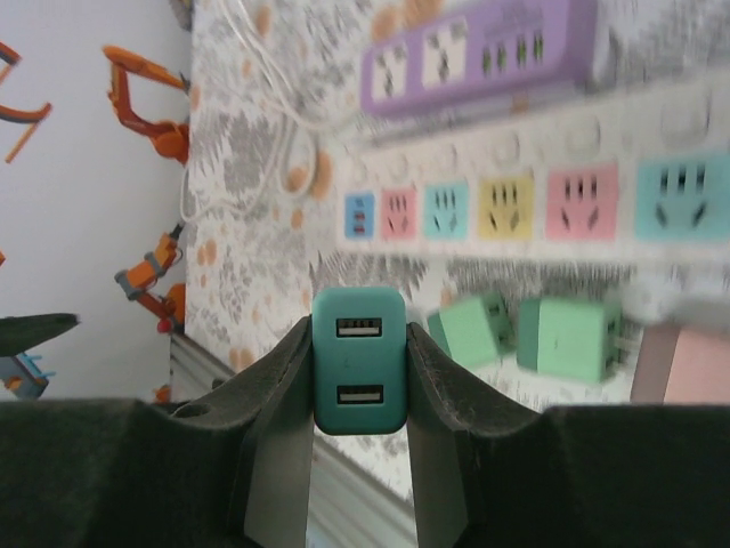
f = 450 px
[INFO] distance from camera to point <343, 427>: 11.9 centimetres
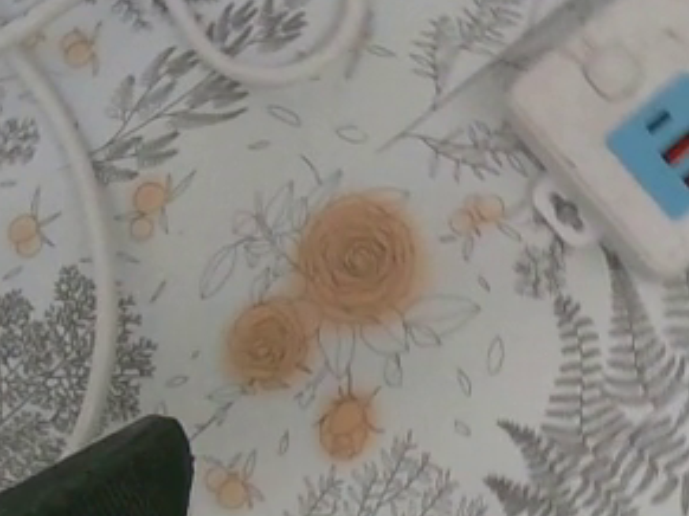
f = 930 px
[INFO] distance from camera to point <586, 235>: 29.9 centimetres
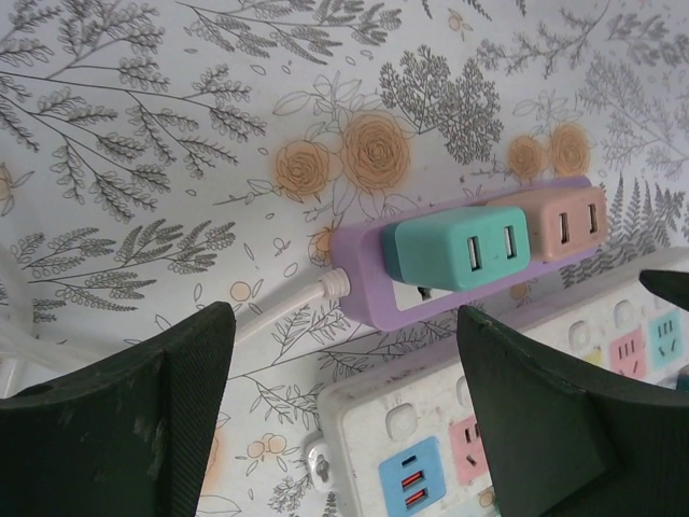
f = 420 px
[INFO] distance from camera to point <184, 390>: 10.2 centimetres
